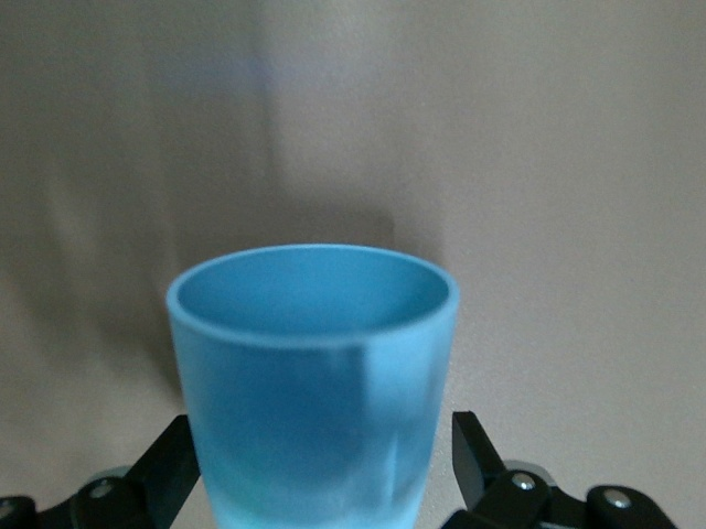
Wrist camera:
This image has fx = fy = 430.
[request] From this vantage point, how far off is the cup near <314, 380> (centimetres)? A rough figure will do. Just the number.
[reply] 10
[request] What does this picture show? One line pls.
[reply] A blue cup between the black fingers of a gripper, against a plain light background.
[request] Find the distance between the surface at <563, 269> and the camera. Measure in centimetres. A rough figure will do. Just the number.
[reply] 17
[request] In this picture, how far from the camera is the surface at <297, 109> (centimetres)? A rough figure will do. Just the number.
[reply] 15
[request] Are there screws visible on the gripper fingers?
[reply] Yes, there are.
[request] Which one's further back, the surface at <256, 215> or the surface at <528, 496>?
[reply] surface at <256, 215>
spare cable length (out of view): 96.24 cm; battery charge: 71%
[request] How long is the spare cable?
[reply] The spare cable is 96.24 cm long.
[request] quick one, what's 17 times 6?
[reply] It's 102.
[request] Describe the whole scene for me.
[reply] A blue cup with an open top stands between two black gripper fingers that have metal screws in them. Behind it is a plain grey-beige surface with soft shadows and some faint lighter patches.
